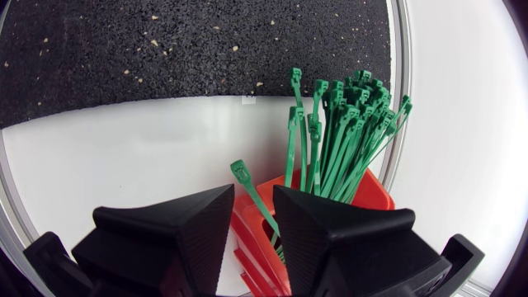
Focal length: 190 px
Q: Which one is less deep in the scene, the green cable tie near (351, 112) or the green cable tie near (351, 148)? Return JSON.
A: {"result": "green cable tie near (351, 112)"}
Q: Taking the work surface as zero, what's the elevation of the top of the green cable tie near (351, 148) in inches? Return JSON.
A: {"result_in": 3.7}
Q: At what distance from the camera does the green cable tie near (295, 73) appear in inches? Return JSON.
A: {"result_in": 5.1}
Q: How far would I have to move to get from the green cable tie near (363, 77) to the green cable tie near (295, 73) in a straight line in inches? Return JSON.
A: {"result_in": 2.1}
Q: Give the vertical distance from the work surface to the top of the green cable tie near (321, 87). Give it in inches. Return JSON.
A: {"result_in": 3.0}
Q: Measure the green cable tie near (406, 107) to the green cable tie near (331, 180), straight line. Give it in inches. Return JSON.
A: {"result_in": 3.3}
